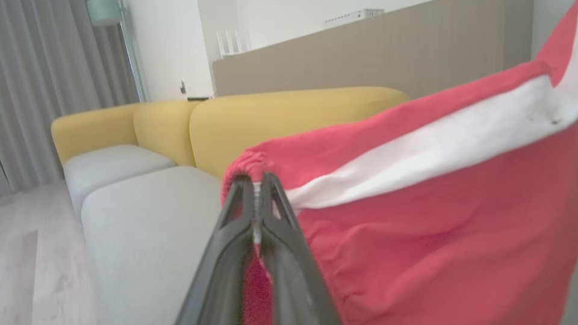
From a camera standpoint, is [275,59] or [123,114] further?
[123,114]

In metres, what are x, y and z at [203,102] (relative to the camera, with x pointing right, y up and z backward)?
(-0.452, 0.319, -1.519)

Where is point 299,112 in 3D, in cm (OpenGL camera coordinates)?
(3.1, 15.6, -91.9)

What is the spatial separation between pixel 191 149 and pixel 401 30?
3.911 feet

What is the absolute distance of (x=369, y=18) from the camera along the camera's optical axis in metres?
0.981

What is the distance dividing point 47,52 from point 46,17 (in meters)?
0.344

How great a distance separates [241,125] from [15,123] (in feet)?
9.090

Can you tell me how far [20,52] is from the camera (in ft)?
7.989

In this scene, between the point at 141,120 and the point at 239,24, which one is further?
the point at 141,120

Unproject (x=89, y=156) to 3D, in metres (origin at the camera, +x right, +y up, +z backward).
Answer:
(-1.473, 0.046, -2.011)

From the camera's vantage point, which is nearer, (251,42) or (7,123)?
(251,42)

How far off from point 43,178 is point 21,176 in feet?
0.603

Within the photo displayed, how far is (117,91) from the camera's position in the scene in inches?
120.32

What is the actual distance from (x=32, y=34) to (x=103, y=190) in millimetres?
2435

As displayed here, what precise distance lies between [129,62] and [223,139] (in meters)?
2.569

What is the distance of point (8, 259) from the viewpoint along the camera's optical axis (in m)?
1.392

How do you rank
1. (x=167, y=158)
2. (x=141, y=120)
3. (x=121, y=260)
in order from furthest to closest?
1. (x=141, y=120)
2. (x=167, y=158)
3. (x=121, y=260)

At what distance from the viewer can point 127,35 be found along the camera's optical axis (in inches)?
115.62

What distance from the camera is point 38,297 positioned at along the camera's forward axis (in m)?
1.099

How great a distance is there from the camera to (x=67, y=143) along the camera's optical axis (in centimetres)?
220.4

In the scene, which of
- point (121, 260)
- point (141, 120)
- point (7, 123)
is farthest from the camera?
point (7, 123)

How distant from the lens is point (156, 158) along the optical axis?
1.802m

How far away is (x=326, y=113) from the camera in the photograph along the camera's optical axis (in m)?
0.837
